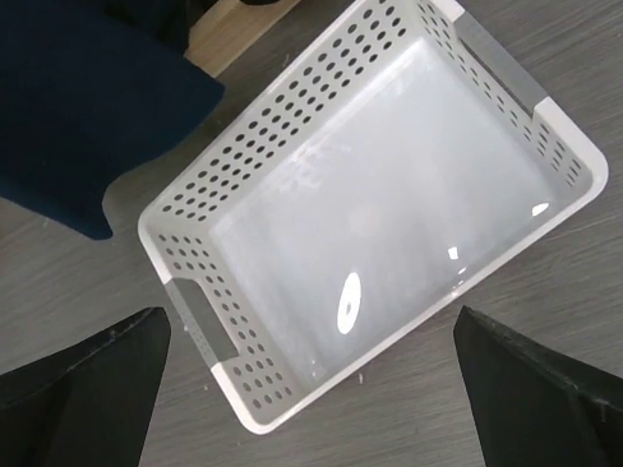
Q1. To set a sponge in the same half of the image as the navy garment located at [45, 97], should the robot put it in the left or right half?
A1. Left

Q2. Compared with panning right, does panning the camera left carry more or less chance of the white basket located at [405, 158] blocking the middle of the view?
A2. Less

